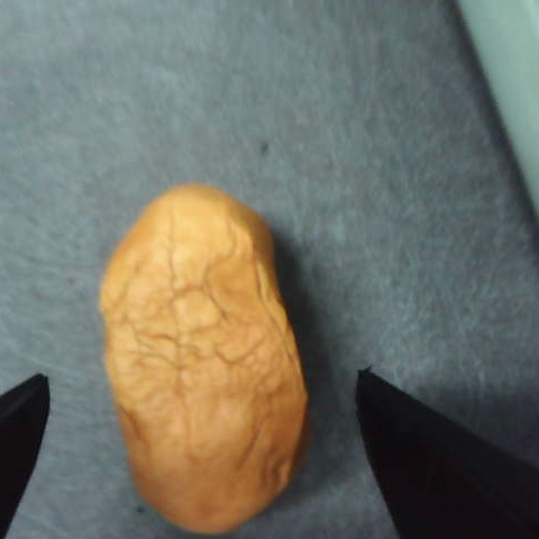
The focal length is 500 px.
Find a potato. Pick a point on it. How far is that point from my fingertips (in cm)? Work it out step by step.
Where the fingertips would meet: pixel (206, 389), depth ≈ 12.3 cm
Potato: pixel (199, 359), depth ≈ 11.8 cm
Forward = object depth - fingertip depth = 11.8 - 12.3 = -0.5 cm
Right of the fingertips ≈ -0.2 cm
Down from the fingertips ≈ -0.8 cm
Total distance = sqrt(forward^2 + right^2 + down^2) = sqrt((-0.5)^2 + (-0.2)^2 + (-0.8)^2) = 1.0 cm
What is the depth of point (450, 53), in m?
0.17
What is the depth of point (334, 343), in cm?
16.0
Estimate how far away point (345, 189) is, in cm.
16.9
